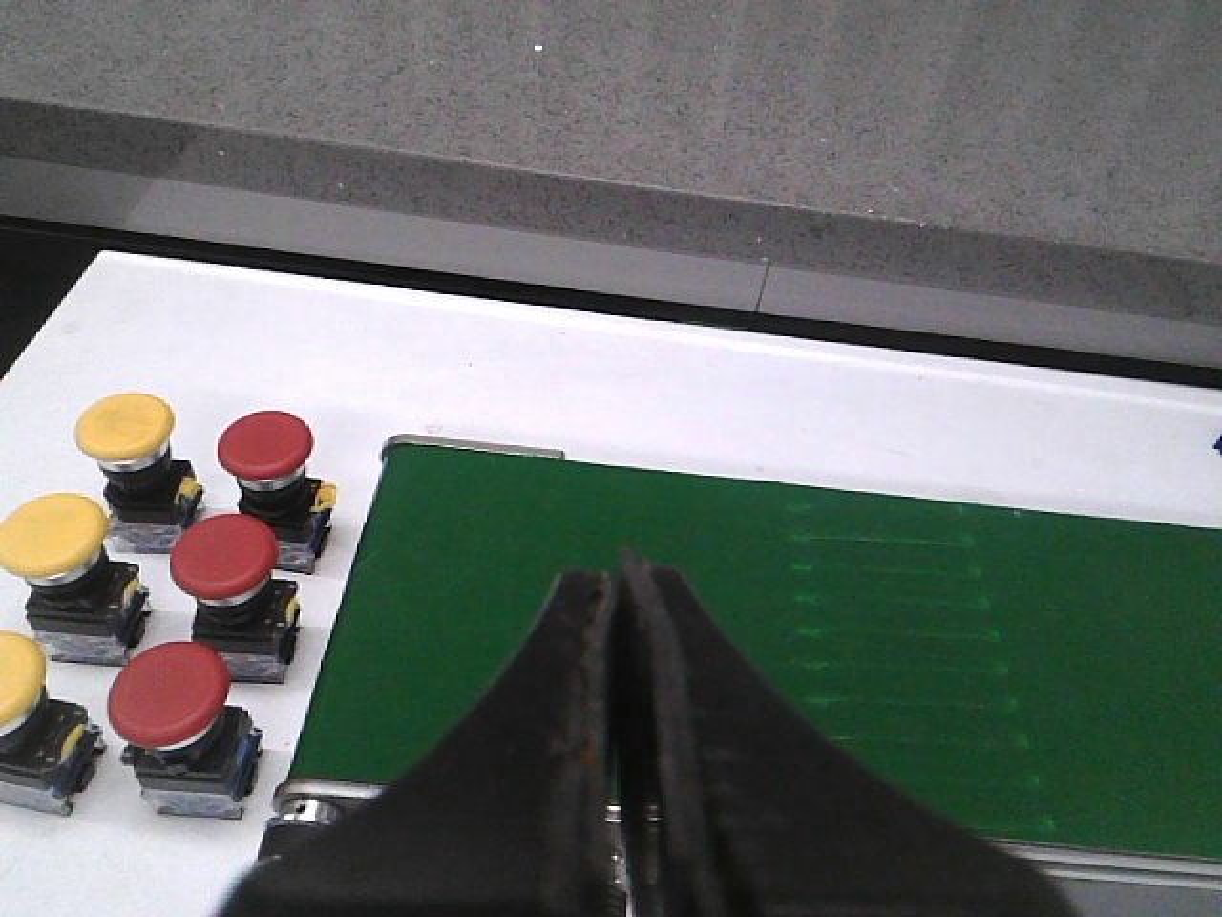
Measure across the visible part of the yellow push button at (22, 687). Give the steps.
Physical size ≈ 2.9 cm
Edge pixels: (22, 635), (22, 717)
Size in the image = 717 − 635 = 82 px
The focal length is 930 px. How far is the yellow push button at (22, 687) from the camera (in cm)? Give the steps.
Distance = focal length × physical size / size in the image = 930 × 2.9 / 82 = 32.9 cm
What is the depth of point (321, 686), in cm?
33.2
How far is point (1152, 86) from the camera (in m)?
0.686
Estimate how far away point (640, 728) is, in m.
0.100
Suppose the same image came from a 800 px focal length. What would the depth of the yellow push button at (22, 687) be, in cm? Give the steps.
Distance = focal length × physical size / size in the image = 800 × 2.9 / 82 = 28.3 cm
